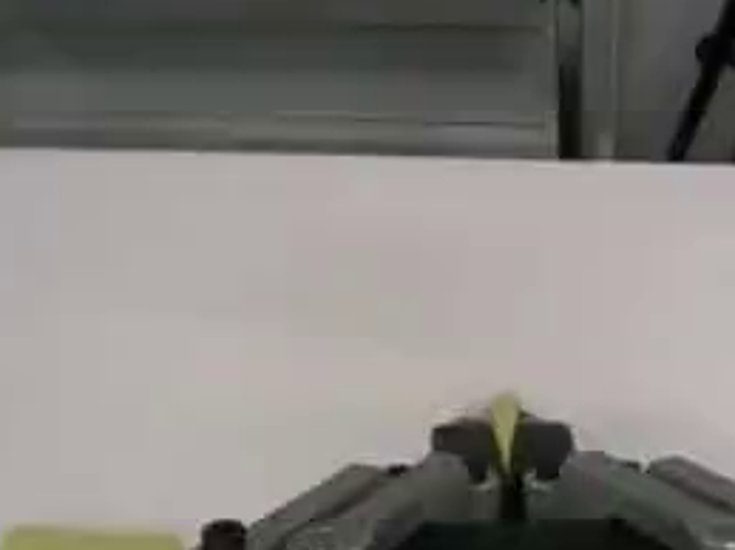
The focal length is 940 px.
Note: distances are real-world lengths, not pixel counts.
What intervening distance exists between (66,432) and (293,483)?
0.062 metres

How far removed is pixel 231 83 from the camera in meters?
1.259

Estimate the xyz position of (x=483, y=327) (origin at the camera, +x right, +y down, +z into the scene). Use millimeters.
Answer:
(31, 14, 250)

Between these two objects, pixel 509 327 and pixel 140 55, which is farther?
pixel 140 55

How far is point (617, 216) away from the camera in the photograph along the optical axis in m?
0.283

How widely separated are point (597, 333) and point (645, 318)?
0.014 meters

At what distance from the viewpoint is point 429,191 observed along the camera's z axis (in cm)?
30.9

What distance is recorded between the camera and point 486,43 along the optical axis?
3.671 ft

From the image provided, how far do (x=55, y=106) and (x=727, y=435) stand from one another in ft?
4.197

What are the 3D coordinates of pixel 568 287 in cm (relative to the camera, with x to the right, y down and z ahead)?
(5.7, 0.4, 25.9)

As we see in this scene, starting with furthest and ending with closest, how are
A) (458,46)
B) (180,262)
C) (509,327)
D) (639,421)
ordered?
1. (458,46)
2. (180,262)
3. (509,327)
4. (639,421)

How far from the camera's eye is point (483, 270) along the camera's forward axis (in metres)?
0.270

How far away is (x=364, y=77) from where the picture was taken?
1.197 meters

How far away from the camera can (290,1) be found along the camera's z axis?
1.169 meters

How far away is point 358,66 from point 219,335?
0.971 m

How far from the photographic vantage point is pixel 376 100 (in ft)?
3.982

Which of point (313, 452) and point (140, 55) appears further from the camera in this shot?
point (140, 55)

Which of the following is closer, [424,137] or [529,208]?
[529,208]

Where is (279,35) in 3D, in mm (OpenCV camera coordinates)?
(-108, -302, 1197)

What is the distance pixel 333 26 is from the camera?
3.835ft

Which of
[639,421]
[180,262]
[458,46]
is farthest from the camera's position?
[458,46]

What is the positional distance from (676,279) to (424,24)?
92.6 centimetres

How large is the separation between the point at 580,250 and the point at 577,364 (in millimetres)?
49
